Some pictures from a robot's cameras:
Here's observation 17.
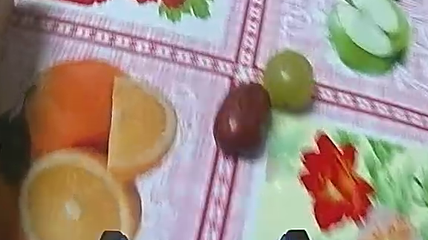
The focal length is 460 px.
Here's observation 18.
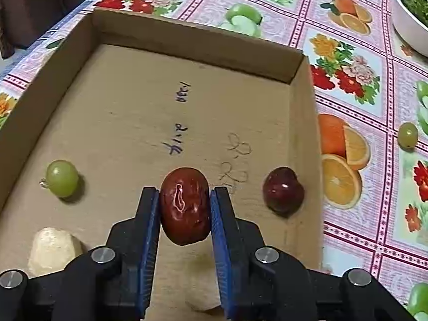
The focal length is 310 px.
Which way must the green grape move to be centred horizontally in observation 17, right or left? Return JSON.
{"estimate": "left"}

